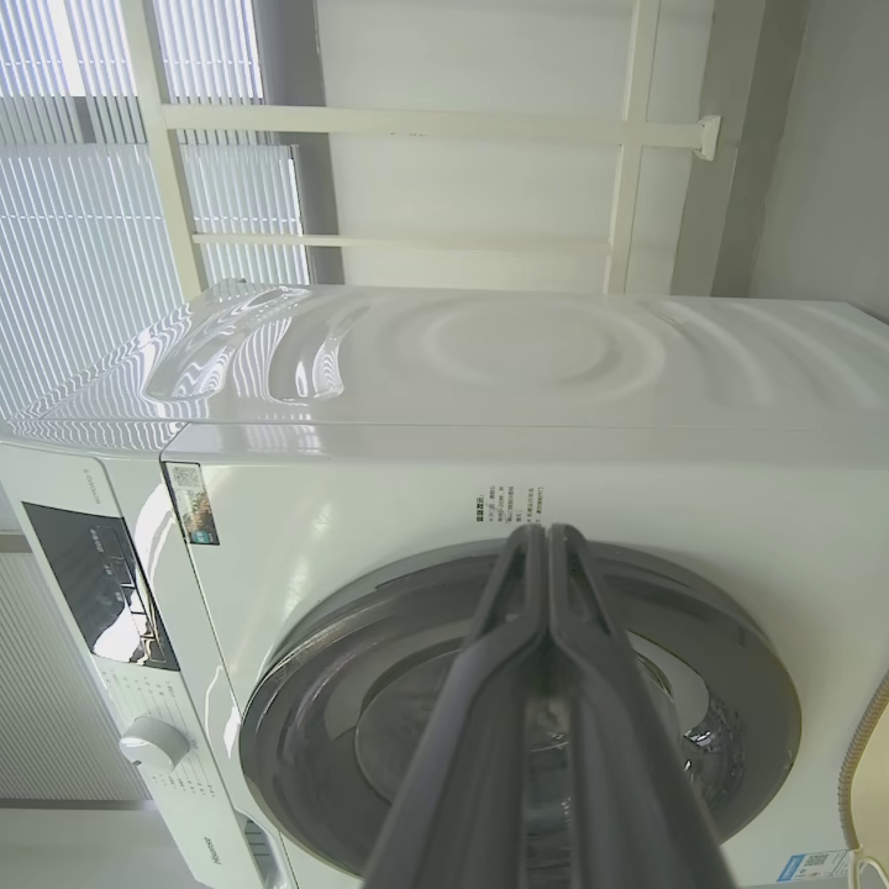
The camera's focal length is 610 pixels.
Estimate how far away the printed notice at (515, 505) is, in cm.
42.4
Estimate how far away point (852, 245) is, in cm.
81.9
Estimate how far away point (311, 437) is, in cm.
41.8
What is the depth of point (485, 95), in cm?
118.0
